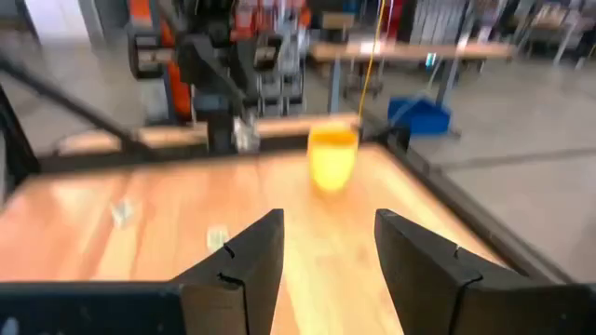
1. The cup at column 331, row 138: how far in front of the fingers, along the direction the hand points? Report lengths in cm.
Only counting the approach direction, the cup at column 331, row 138 is forward of the fingertip plane by 42.6 centimeters.
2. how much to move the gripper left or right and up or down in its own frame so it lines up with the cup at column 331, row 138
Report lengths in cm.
The in-plane displacement from the gripper axis to the cup at column 331, row 138 amounts to 4.5 centimeters right and 8.0 centimeters down.
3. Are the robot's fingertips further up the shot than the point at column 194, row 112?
No.
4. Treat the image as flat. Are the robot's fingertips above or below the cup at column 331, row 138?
The robot's fingertips appear below the cup at column 331, row 138 in the image.
